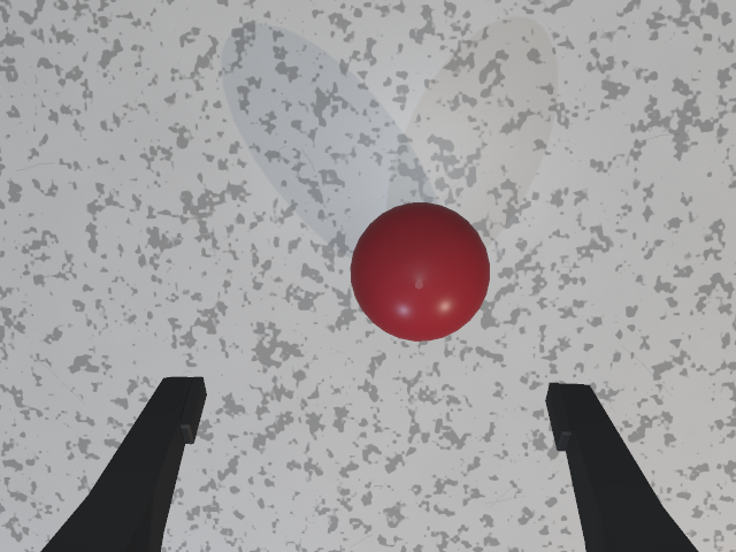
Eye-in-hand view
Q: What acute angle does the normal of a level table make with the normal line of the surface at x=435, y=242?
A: 36°
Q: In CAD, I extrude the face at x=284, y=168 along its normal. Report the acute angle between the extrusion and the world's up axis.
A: 0°
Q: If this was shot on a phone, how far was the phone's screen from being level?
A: 11°
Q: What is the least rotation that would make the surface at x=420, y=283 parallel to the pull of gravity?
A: 87°
